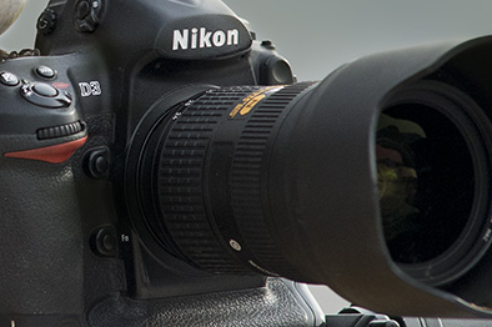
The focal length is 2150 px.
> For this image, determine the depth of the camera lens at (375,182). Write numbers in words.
seventy centimetres
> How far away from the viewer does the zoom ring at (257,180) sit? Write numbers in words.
seventy-six centimetres
